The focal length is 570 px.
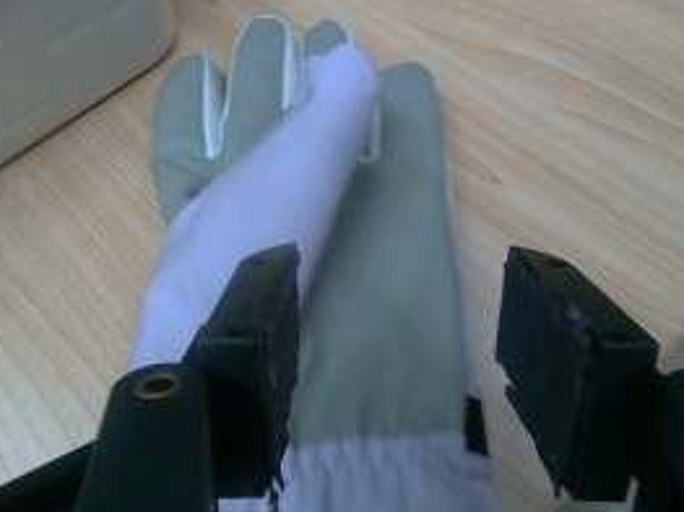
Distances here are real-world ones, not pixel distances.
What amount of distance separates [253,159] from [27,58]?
0.11m

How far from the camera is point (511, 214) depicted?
211 millimetres

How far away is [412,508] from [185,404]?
0.09 meters

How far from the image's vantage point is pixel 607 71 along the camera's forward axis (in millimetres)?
244

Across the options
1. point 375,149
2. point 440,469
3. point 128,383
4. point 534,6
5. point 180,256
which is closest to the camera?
point 128,383

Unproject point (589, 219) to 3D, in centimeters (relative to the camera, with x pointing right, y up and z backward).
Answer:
(9.1, 1.3, -20.7)

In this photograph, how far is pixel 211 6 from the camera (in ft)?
0.94

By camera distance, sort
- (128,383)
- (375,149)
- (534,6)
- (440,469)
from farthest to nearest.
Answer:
(534,6), (375,149), (440,469), (128,383)

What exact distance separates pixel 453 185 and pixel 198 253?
0.10m

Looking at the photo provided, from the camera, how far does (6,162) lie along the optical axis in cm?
24.0

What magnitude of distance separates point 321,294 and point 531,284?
0.300 feet

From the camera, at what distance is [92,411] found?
0.604ft

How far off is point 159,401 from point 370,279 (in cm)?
11.3

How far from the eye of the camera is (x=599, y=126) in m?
0.23

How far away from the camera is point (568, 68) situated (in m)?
0.25

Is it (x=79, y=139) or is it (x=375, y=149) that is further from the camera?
(x=79, y=139)

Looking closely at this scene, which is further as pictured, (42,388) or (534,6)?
(534,6)

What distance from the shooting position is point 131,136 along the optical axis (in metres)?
0.25

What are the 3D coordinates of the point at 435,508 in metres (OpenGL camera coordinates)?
(0.023, -0.063, -0.139)

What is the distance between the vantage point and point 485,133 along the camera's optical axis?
0.760 feet

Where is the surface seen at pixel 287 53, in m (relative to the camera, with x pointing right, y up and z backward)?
(-0.022, 0.080, -0.225)

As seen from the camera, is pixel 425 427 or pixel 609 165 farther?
pixel 609 165

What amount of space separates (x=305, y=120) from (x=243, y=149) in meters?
0.04
